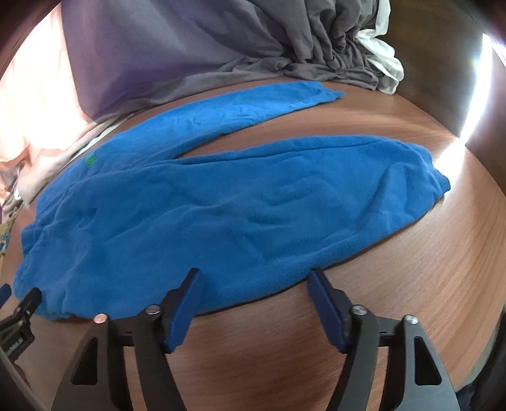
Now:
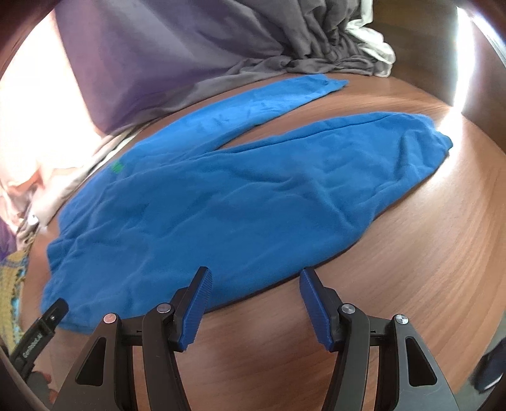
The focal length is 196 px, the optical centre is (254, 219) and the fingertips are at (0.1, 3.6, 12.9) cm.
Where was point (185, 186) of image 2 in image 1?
[129, 198]
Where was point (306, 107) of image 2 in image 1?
[285, 119]
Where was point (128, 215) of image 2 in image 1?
[82, 214]
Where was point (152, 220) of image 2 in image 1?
[98, 225]
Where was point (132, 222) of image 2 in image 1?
[83, 222]
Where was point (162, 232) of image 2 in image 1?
[105, 238]
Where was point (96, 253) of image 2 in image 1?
[57, 245]
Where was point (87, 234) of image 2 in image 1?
[50, 227]
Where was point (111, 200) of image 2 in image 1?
[69, 199]
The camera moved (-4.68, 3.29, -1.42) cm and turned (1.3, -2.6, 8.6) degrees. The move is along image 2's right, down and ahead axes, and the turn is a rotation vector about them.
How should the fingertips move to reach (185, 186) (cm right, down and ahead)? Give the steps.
Same point in image 1: (129, 198)
Lens distortion: too large to triangulate
Depth ≈ 18.0 cm
Right of the camera ≈ -6.7 cm
Down from the camera ≈ -3.2 cm
Offset = (right, down, depth) - fingertips = (-6.7, -3.2, 18.0) - (0.1, 3.6, 12.9) = (-6.8, -6.8, 5.1) cm
If I closed now, would that point be between the fingertips? no
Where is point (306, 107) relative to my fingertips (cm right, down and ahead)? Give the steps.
Same point in image 1: (285, 119)
Lens distortion: too large to triangulate
Depth ≈ 25.2 cm
Right of the camera ≈ 7.9 cm
Down from the camera ≈ -16.7 cm
Offset = (right, down, depth) - fingertips = (7.9, -16.7, 25.2) - (0.1, 3.6, 12.9) = (7.8, -20.3, 12.3) cm
If I closed now, would that point be between the fingertips? no
